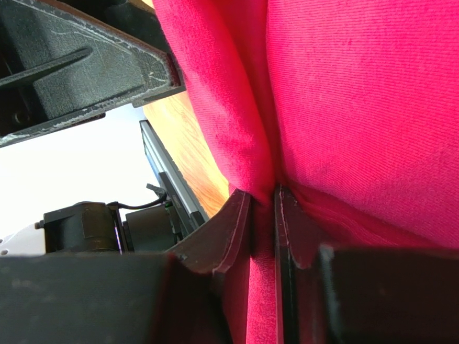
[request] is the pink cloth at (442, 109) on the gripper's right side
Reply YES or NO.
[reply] YES
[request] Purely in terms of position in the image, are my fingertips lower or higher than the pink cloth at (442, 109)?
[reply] lower
